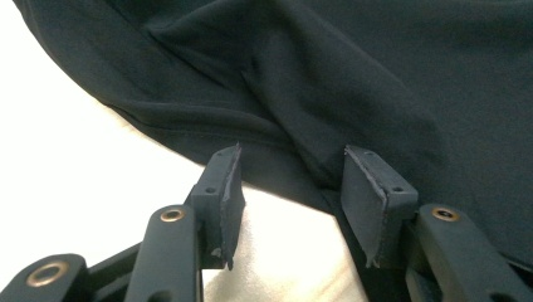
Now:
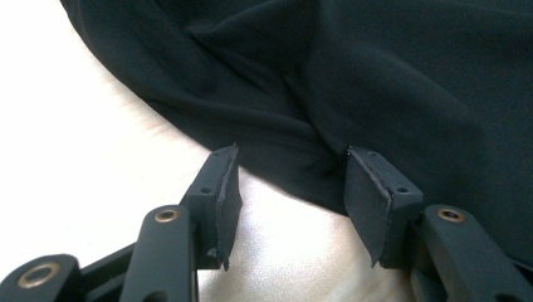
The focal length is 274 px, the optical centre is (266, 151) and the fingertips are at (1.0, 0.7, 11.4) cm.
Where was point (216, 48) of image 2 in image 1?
[175, 46]
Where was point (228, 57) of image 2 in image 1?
[186, 54]
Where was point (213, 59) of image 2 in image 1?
[171, 58]
